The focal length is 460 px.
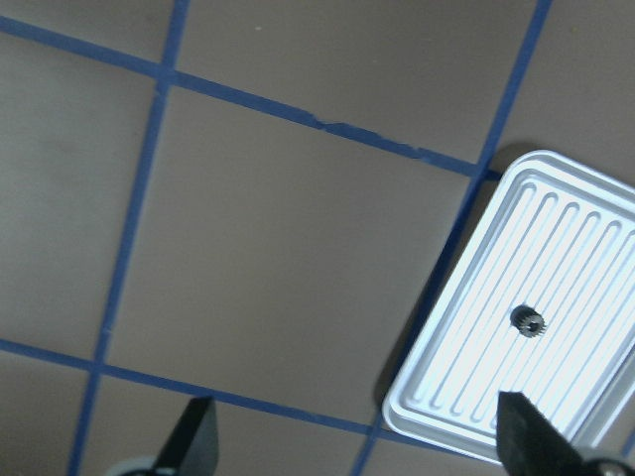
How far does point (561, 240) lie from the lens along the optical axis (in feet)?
1.197

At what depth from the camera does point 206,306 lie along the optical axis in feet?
1.207

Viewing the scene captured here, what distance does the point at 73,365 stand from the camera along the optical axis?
14.83 inches

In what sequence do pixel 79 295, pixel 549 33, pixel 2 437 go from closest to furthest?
pixel 549 33 → pixel 79 295 → pixel 2 437

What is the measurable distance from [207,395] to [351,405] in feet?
0.403

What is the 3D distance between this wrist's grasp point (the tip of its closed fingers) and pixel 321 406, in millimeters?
253

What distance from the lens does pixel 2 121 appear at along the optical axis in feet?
1.059

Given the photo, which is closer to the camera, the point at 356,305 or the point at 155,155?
the point at 155,155

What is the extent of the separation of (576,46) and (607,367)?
0.267 metres

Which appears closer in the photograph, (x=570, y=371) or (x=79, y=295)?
(x=79, y=295)

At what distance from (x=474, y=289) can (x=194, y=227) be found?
226 millimetres

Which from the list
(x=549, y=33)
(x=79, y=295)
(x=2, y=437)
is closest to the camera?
(x=549, y=33)

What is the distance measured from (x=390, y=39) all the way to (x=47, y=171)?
0.263 m

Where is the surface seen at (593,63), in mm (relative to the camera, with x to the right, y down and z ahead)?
(198, -126, 331)

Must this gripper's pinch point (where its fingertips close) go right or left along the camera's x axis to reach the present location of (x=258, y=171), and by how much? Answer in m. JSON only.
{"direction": "left", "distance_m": 0.057}

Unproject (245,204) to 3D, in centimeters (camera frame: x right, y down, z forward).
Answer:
(-5.6, -2.5, 34.7)

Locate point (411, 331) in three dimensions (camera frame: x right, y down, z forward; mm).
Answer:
(76, 78, 382)

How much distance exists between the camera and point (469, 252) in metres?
0.363

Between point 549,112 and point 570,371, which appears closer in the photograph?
point 549,112

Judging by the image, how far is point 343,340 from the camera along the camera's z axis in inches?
15.02

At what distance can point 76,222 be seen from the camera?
34.5 cm

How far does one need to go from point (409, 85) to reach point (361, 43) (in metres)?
0.045

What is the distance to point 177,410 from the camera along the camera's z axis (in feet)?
1.288

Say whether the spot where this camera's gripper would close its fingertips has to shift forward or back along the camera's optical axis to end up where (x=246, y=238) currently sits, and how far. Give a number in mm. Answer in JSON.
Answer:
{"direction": "forward", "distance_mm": 194}

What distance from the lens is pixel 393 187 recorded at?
0.349m

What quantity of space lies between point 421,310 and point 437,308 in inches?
0.50

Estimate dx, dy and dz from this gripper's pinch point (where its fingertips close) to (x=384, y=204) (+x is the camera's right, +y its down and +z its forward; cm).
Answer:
(3.8, -8.3, 19.2)
